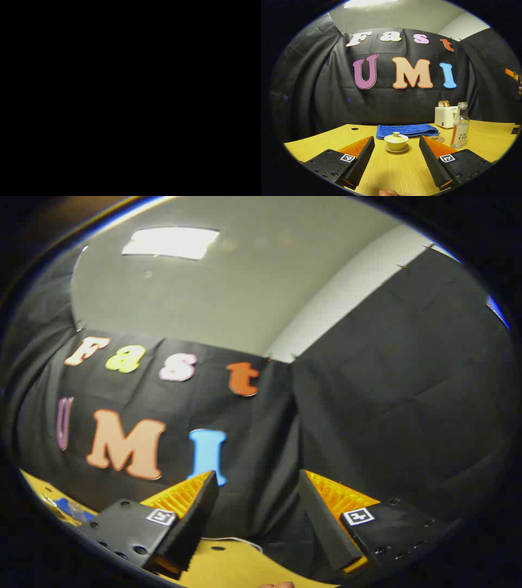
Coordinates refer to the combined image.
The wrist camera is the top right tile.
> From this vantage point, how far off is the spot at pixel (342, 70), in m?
approximately 0.698 m
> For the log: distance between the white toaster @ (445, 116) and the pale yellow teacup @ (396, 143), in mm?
approximately 381 mm
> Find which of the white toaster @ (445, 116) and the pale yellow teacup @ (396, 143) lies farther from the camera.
the white toaster
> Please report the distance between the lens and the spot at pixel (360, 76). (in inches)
approximately 27.2 in
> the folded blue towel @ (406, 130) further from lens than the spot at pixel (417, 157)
yes
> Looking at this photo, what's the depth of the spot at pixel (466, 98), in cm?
approximately 65.2 cm
